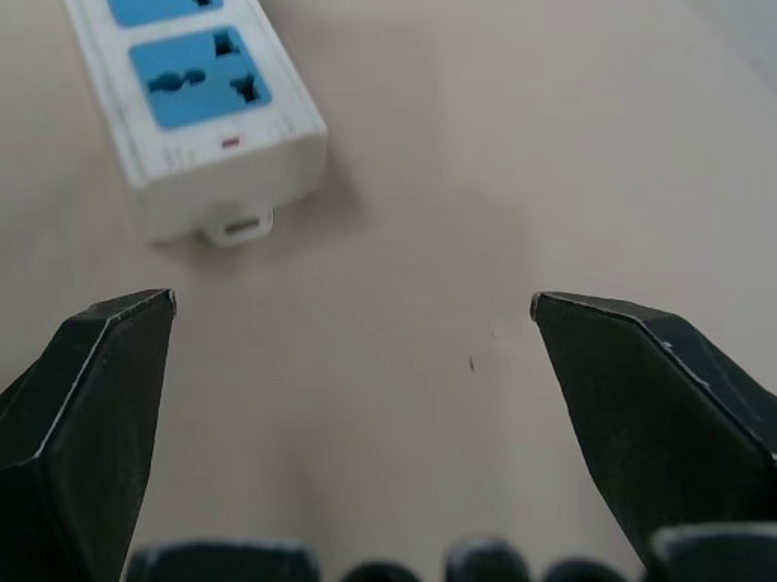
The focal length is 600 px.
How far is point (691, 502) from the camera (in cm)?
6.5
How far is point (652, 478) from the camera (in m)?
0.071
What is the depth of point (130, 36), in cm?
17.8
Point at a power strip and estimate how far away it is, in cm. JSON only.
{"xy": [218, 130], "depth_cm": 16.3}
